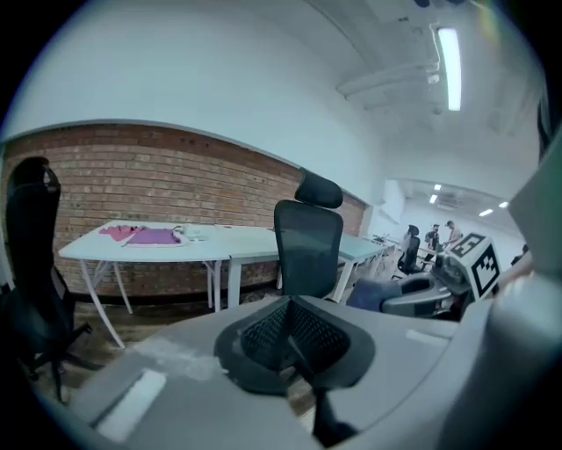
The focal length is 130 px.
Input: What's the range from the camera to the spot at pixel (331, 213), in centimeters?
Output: 75.4 centimeters
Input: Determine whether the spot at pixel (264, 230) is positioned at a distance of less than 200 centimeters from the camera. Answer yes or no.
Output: yes
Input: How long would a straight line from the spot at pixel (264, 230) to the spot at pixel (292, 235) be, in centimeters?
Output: 60.2 centimeters
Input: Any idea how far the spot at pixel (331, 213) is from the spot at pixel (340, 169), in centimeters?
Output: 119.1 centimeters
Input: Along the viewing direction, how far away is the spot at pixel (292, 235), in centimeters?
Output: 56.4 centimeters
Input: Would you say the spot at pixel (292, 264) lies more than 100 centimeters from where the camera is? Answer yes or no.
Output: no
